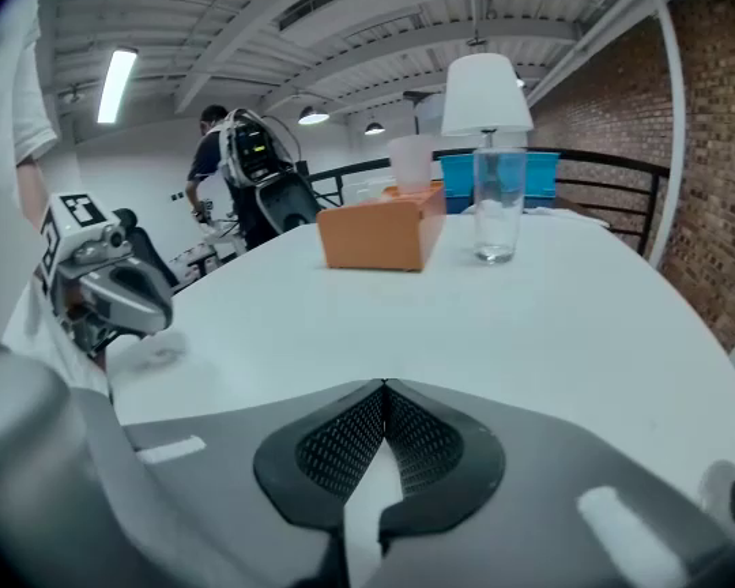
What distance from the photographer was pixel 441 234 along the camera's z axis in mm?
335

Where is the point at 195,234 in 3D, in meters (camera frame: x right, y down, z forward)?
(-2.682, -0.871, 2.629)

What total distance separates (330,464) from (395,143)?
0.38 m

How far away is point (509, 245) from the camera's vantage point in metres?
0.20

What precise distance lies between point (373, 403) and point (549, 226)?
41.9 cm

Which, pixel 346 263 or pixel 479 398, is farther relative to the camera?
pixel 346 263

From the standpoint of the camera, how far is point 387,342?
15.9cm

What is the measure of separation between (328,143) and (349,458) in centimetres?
540.3

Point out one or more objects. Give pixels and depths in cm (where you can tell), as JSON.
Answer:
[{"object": "pink cup", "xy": [411, 161], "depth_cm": 29.0}, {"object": "glass", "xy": [497, 215]}, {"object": "box", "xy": [379, 237], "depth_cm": 23.7}]

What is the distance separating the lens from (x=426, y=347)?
14.6cm

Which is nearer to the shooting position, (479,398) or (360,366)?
(479,398)

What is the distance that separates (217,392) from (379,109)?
5.74 m

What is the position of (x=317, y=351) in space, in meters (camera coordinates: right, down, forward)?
(-0.041, 0.048, 0.166)

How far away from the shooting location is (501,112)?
0.26 metres

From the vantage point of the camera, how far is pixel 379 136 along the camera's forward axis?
4159 millimetres

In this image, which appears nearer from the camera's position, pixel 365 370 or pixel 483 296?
pixel 365 370

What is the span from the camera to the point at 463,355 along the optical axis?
0.431 ft

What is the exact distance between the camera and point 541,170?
0.46 m
